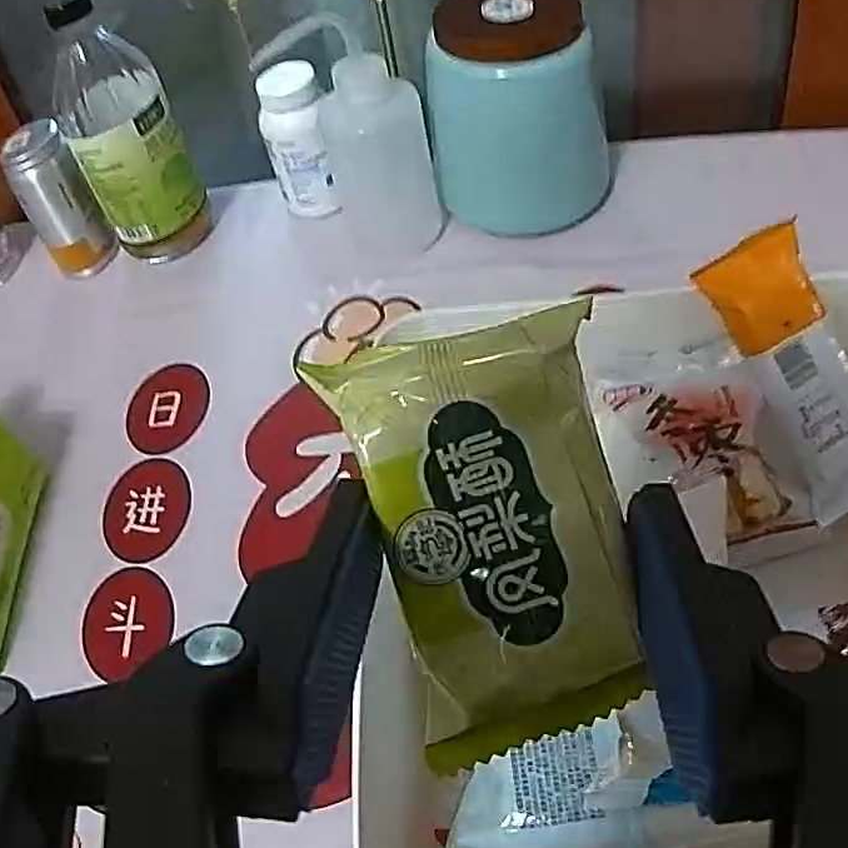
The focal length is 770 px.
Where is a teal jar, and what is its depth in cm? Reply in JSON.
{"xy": [518, 115], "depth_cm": 41.7}
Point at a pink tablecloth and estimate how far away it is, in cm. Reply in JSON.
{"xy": [249, 290], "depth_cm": 48.1}
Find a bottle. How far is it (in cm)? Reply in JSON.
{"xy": [124, 140], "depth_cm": 43.0}
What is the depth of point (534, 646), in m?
0.11
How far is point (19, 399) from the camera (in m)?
0.44
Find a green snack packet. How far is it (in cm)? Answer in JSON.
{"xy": [493, 528], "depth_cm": 11.0}
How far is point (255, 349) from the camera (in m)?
0.45
